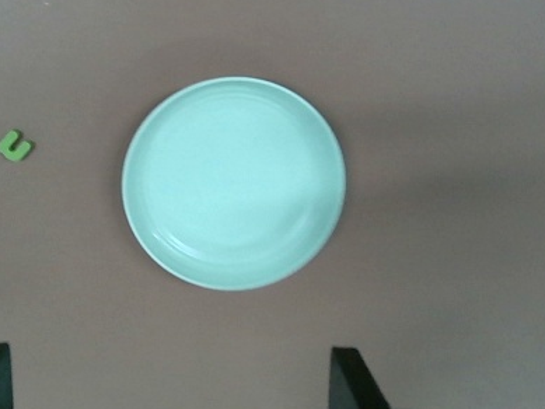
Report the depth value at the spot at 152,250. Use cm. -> 49.3 cm
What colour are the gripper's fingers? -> The gripper's fingers are black.
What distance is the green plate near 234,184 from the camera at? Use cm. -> 50.2 cm
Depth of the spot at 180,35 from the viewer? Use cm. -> 45.7 cm
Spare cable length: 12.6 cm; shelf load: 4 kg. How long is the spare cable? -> The spare cable is 12.6 cm long.
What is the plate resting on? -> The plate is resting on a plain grey-brown surface.
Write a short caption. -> A round plate and a small green letter-like piece lie on a plain grey-brown surface.
